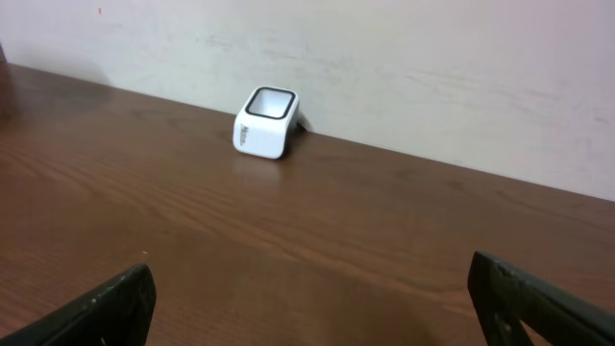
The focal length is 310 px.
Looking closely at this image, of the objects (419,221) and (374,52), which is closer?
(419,221)

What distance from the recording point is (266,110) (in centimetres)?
52.9

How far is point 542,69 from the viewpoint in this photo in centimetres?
47.3

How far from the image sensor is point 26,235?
0.316m

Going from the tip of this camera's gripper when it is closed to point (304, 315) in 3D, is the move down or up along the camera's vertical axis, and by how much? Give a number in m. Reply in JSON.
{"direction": "down", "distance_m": 0.092}

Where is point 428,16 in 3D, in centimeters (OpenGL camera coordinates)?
(19.6, 24.6, -49.1)

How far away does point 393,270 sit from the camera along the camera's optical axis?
0.333 meters

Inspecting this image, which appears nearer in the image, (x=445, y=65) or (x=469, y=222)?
(x=469, y=222)

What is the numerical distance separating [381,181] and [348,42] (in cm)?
24.9

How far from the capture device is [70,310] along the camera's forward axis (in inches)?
2.65

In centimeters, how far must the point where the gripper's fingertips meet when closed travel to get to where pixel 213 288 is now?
22.3

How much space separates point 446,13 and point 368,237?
371 mm

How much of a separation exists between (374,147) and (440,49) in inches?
7.95

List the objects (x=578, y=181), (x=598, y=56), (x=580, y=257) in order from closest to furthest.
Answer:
(x=580, y=257), (x=598, y=56), (x=578, y=181)

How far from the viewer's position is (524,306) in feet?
0.231

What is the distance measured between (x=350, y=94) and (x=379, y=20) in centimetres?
13.2

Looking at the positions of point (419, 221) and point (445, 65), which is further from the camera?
point (445, 65)

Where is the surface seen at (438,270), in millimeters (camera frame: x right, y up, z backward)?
(146, -108, -339)

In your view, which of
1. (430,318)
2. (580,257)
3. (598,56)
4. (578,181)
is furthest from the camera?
(578,181)

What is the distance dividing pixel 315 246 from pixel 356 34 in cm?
37.6

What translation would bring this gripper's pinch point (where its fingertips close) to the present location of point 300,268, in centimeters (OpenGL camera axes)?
(-0.4, -6.5, -22.7)

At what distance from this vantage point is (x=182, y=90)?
691 mm

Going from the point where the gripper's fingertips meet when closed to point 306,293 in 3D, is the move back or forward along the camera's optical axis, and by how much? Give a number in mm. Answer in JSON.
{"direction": "forward", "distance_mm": 200}

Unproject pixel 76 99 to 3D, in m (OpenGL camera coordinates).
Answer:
(-0.480, 0.152, -0.649)

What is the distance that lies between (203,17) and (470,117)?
530 millimetres

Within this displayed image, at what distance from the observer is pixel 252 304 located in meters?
0.278

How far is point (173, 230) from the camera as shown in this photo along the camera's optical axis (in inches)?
13.73
